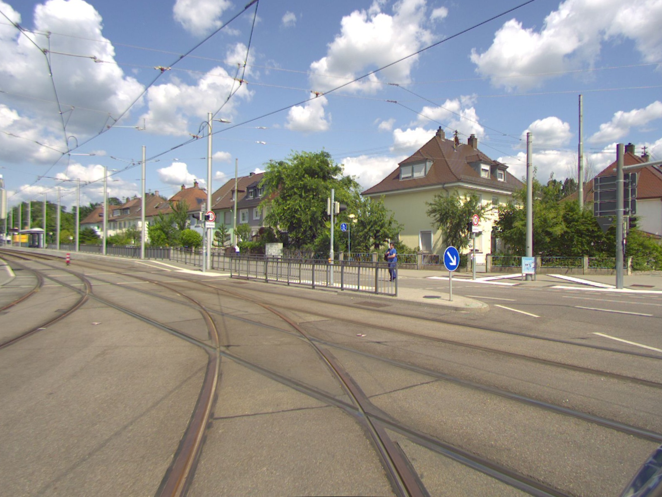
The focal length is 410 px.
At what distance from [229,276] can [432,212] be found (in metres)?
19.0

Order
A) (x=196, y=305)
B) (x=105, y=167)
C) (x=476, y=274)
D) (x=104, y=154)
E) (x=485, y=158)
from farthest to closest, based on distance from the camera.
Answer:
(x=105, y=167) → (x=485, y=158) → (x=476, y=274) → (x=104, y=154) → (x=196, y=305)

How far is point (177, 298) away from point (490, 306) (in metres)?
8.02

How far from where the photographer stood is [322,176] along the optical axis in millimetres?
40111

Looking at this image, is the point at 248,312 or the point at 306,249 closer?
the point at 248,312

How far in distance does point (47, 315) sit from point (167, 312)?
2295 mm

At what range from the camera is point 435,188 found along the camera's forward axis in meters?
31.7

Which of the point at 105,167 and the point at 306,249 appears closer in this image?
the point at 306,249

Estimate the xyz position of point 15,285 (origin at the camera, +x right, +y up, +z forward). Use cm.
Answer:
(-1079, -124, 1432)

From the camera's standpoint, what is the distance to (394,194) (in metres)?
35.2

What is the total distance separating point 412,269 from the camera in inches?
1105

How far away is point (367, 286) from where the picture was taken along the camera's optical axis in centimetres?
1455

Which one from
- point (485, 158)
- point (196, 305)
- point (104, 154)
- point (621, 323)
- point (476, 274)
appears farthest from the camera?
point (485, 158)

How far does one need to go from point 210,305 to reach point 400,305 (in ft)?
15.2

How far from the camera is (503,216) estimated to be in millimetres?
27513

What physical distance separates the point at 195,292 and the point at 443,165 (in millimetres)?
24528

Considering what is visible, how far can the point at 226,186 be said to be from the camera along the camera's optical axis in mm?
61078

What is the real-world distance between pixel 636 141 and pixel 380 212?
2900 cm

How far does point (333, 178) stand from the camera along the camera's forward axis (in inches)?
1519

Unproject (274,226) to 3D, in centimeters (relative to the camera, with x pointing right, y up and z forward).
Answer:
(-517, 196, 3827)

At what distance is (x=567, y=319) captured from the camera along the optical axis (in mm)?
8047

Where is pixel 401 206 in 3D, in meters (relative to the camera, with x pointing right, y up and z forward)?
(5.97, 3.43, 34.52)

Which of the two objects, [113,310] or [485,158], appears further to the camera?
[485,158]
